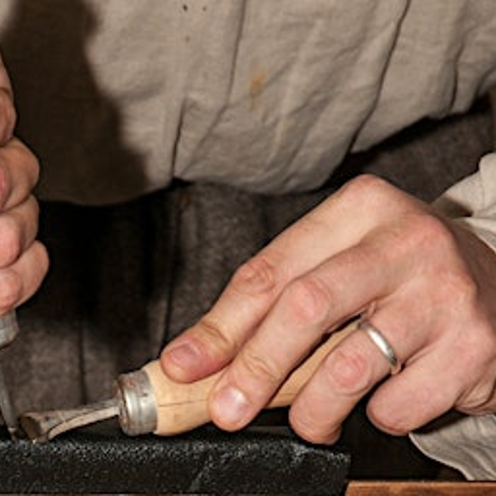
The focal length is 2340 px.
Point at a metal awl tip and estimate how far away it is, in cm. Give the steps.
Location: (66, 419)
Edge pixels: (22, 429), (119, 407)
Span in the image = sqrt((119 - 22)**2 + (429 - 407)**2) = 99 px
Physical span ~ 3.5 cm
Depth = focal length * physical span / span in the image = 2340 * 3.5 / 99 = 82.7 cm
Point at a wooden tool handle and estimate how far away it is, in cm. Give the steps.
Location: (194, 396)
Edge pixels: (155, 411), (353, 330)
Span in the image = sqrt((353 - 155)**2 + (411 - 330)**2) = 214 px
Physical span ~ 7.7 cm
Depth = focal length * physical span / span in the image = 2340 * 7.7 / 214 = 84.2 cm
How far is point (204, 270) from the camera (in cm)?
110.6
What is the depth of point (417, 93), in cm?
109.2
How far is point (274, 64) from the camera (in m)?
1.04
